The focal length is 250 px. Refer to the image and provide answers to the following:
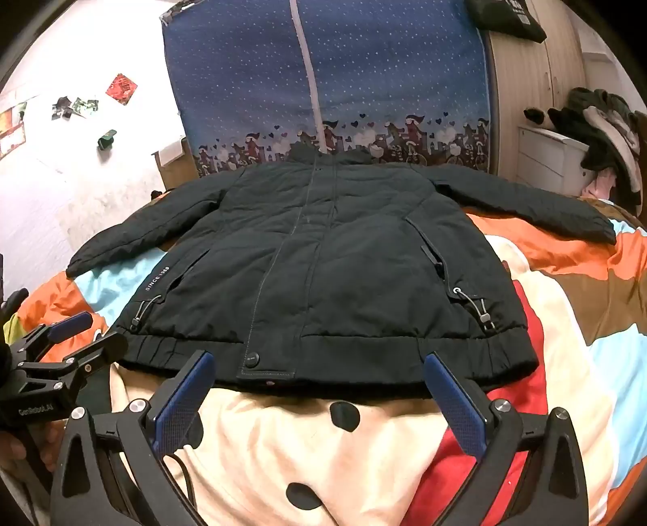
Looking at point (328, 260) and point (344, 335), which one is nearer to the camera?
point (344, 335)

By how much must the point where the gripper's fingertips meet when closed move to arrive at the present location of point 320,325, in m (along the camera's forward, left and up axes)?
(0.087, 0.001, -0.003)

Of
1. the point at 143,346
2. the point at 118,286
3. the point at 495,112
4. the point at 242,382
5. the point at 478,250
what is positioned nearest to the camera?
the point at 242,382

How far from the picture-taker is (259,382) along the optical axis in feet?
0.656

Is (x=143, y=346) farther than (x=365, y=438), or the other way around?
(x=143, y=346)

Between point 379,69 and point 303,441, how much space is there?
1.143 meters

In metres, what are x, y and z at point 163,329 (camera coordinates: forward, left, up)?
(0.244, 0.181, -0.057)

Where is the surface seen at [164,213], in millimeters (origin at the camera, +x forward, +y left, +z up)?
(492, 367, 158)

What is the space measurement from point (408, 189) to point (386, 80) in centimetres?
69.5

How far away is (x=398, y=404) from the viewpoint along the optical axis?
185 millimetres

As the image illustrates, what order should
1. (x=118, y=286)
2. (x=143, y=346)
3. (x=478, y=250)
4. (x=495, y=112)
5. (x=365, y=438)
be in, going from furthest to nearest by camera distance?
1. (x=495, y=112)
2. (x=118, y=286)
3. (x=478, y=250)
4. (x=143, y=346)
5. (x=365, y=438)

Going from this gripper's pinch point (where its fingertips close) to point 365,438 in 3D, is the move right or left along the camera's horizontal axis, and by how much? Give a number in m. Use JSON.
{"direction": "right", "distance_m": 0.034}

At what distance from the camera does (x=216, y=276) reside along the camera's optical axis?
0.972 ft

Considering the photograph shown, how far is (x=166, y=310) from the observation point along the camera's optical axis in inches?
10.34

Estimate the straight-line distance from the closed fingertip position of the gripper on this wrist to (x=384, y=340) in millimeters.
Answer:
86

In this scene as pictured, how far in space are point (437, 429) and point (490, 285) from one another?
165 millimetres

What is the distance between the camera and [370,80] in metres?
0.749

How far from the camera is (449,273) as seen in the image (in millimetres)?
253

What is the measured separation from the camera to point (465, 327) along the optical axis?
0.645 ft

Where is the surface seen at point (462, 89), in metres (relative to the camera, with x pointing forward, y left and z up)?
(0.689, -0.606, 0.815)

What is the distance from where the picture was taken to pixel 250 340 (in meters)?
0.225

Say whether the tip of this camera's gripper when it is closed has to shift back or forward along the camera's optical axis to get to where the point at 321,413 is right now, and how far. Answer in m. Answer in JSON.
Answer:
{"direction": "forward", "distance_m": 0.054}

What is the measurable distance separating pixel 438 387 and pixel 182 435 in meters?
0.105

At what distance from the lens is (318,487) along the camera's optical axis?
13.0 centimetres

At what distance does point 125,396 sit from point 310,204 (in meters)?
0.431

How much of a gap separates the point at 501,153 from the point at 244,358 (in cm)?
133.6

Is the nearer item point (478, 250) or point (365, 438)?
point (365, 438)
